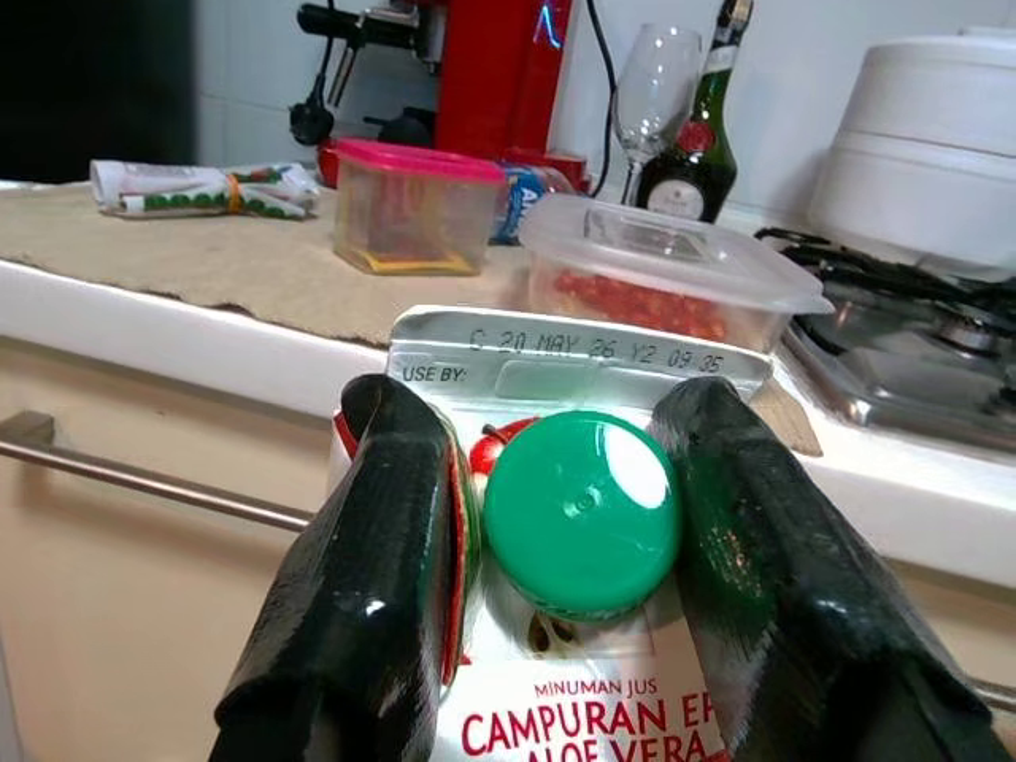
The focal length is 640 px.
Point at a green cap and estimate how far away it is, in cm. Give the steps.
Location: (580, 504)
Edge pixels: (564, 413), (598, 618)
Size in the image = √((598 − 564)² + (618 − 413)²) = 208 px
Physical size ≈ 2.7 cm
Depth = focal length × physical size / size in the image = 640 × 2.7 / 208 = 8.3 cm
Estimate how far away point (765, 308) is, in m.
0.259
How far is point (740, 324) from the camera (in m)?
0.265
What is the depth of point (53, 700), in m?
0.405
